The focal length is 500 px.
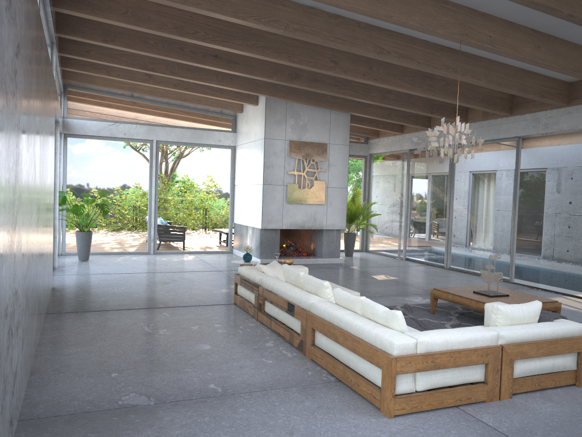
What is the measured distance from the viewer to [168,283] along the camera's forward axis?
8219mm

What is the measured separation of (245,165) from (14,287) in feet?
29.7

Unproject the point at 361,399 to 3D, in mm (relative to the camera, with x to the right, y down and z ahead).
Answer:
(520, 1340, 3731)

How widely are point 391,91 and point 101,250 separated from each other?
23.8ft

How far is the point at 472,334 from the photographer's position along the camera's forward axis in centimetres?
374

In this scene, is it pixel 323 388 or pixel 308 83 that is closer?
pixel 323 388

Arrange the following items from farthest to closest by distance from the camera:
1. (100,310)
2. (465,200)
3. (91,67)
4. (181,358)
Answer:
(465,200)
(91,67)
(100,310)
(181,358)

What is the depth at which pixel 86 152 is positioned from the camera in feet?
37.0

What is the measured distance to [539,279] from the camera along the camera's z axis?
34.3ft

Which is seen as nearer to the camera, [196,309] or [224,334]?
[224,334]

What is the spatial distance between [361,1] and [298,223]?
6198 millimetres

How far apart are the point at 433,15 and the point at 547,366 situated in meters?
3.91

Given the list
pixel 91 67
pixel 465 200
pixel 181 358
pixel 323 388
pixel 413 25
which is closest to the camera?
pixel 323 388

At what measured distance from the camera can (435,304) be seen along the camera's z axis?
6591mm

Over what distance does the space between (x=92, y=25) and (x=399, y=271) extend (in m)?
7.19

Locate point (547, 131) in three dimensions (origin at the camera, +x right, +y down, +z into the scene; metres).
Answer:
(4.42, -1.50, 8.68)

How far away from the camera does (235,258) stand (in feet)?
38.2

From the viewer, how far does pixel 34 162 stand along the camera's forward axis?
414 cm

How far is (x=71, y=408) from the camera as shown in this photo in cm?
341

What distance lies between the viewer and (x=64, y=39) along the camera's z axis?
27.9 feet

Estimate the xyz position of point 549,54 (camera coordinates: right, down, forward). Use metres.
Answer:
(3.31, -2.10, 6.46)

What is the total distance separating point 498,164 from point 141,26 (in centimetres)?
699

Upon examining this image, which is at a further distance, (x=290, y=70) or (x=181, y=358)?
(x=290, y=70)
